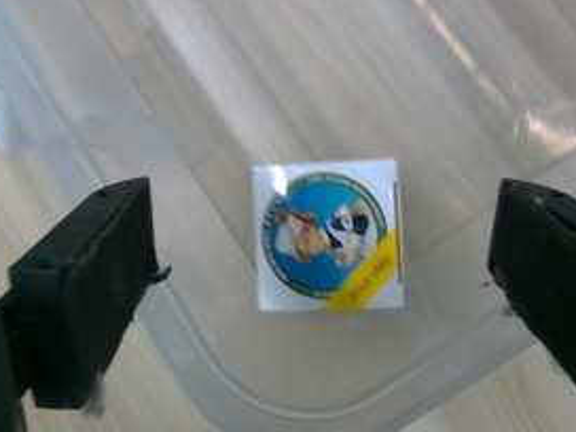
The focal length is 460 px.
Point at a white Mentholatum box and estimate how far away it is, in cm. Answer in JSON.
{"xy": [325, 204], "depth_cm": 13.8}
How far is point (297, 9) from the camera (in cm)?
21.1
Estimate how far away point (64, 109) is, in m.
0.22
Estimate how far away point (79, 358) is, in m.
0.07
